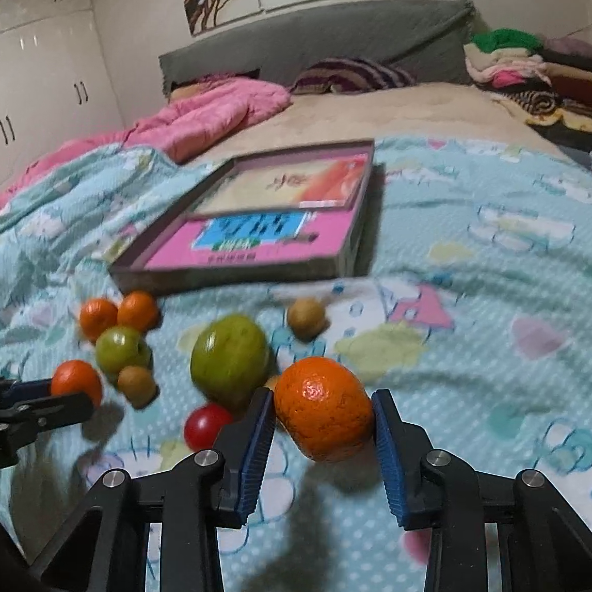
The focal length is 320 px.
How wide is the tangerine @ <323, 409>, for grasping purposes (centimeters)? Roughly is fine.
About 3 centimeters, judging by the image.
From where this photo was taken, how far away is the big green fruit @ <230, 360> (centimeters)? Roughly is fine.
Maybe 16 centimeters.
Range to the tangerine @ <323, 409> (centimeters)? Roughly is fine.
The camera is 10 centimeters from the tangerine @ <323, 409>.
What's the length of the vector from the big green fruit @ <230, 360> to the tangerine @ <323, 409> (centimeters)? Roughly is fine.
I'd say 8 centimeters.
